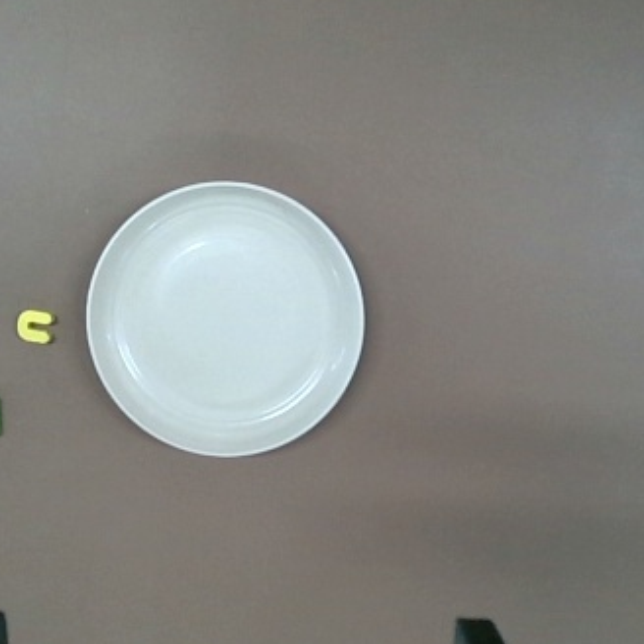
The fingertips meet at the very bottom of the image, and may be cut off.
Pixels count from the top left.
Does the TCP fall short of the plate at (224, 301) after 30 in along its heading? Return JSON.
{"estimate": false}

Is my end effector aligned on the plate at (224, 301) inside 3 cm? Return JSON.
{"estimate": false}

